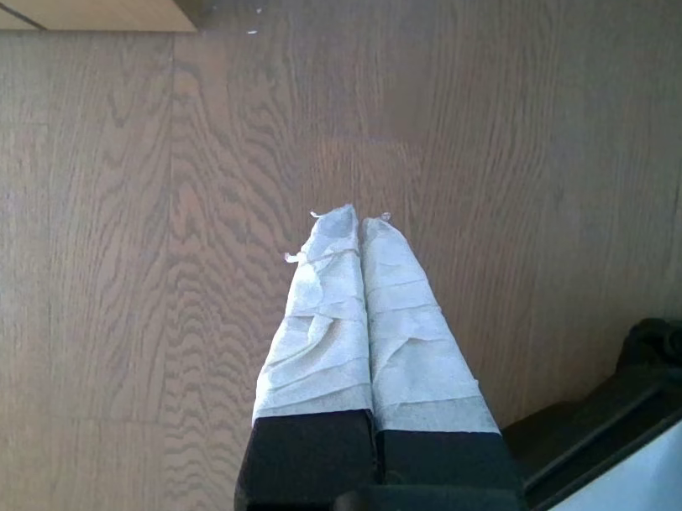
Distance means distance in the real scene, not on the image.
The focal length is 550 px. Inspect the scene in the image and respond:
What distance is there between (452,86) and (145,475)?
55.4cm

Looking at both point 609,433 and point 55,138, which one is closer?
point 609,433

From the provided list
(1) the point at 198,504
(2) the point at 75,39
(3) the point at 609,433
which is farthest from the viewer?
(1) the point at 198,504

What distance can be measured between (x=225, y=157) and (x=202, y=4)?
0.159 meters

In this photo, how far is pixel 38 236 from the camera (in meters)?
0.581

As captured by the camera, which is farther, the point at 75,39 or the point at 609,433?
the point at 75,39

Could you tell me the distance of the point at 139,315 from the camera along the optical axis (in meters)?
0.597

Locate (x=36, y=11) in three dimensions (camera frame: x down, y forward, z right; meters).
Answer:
(-0.223, 0.478, -0.277)

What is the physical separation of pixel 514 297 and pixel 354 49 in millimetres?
316

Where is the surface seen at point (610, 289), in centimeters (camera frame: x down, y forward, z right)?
(3.7, 61.4, 29.0)

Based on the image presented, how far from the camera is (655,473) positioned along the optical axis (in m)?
0.364

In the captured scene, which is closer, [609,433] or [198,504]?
[609,433]

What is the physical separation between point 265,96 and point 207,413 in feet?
1.174

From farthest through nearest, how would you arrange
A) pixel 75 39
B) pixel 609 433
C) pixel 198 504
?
pixel 198 504 > pixel 75 39 > pixel 609 433

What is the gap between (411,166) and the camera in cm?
59.0

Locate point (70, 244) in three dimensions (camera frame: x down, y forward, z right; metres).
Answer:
(-0.012, 0.584, -0.298)

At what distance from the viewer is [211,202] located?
1.920 ft

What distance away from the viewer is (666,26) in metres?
0.582

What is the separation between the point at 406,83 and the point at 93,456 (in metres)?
0.548

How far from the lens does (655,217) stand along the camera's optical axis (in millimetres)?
606

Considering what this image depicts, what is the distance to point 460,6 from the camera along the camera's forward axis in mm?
572

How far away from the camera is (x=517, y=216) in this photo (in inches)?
23.65

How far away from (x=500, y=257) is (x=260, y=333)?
0.897 ft
